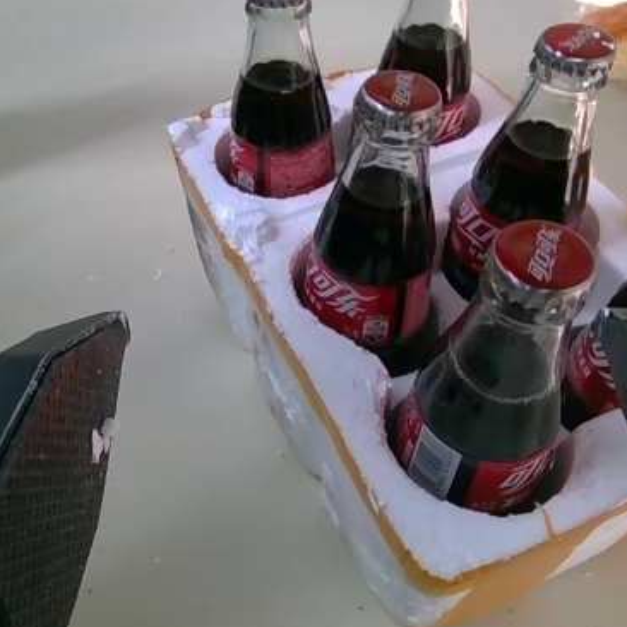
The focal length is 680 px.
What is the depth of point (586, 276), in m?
0.17
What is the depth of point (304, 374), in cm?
25.2
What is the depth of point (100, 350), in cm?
9.0
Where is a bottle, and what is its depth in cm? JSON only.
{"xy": [280, 146], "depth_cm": 30.0}
